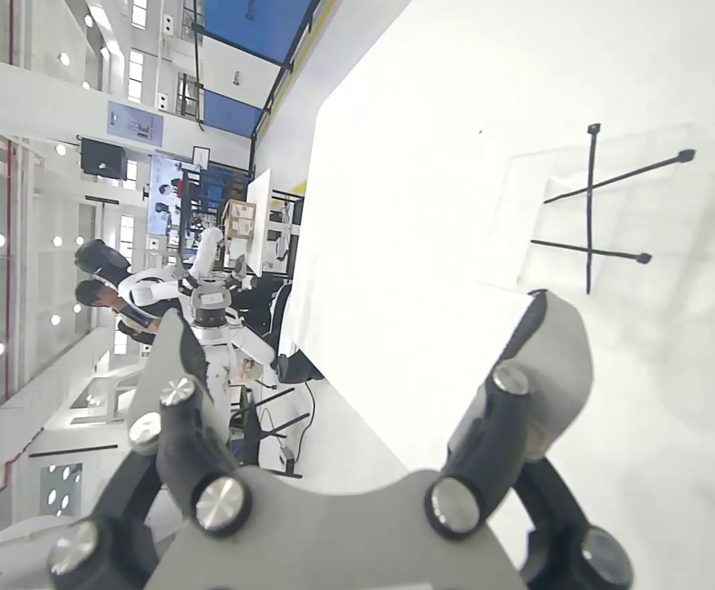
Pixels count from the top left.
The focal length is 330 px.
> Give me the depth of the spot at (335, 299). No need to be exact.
It's 56 cm away.
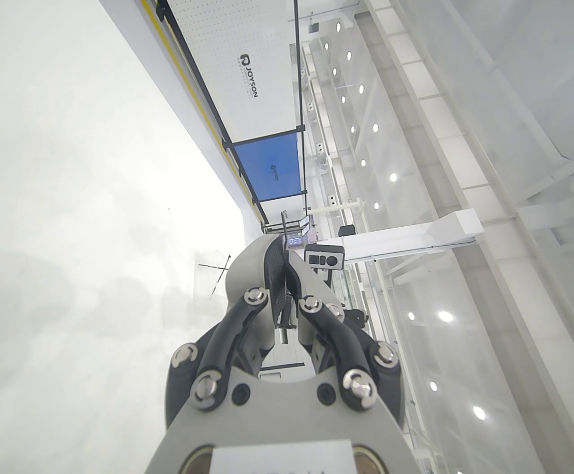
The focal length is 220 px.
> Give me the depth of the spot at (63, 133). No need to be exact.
It's 19 cm away.
